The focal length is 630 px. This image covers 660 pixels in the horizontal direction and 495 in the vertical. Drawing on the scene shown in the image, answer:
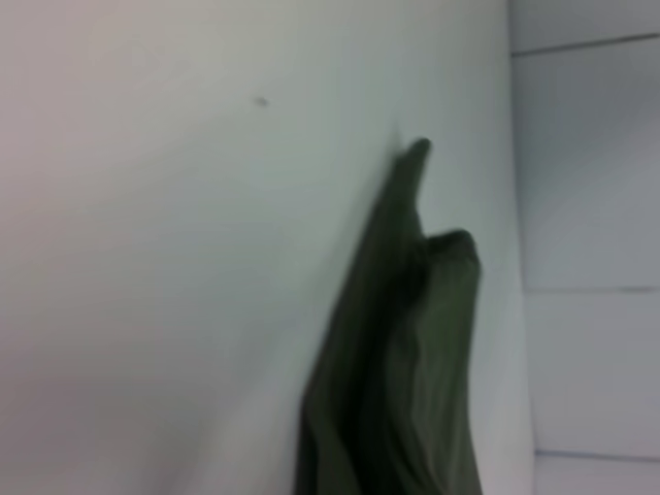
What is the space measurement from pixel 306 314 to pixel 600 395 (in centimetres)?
105.0

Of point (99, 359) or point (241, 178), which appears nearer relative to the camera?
point (99, 359)

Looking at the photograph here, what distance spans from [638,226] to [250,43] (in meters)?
0.907

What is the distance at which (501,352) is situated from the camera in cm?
73.5

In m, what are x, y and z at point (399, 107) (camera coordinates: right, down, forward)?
(0.039, -0.073, 0.321)

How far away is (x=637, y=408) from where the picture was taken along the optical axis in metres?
1.092

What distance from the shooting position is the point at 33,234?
0.324 feet

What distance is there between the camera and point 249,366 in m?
0.165

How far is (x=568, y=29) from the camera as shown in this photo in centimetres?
83.5

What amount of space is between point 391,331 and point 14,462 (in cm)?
16.4

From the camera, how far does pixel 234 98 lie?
15.9cm

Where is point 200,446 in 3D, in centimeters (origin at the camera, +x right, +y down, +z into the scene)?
(-2.8, 4.4, 14.3)

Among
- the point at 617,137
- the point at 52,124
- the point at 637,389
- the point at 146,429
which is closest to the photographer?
the point at 52,124

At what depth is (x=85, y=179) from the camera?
109 mm

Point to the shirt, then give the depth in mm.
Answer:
(414, 360), 236 mm

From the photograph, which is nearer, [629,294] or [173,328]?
[173,328]

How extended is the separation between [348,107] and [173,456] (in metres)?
0.153

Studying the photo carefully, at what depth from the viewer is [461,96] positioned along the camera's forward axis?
19.87 inches
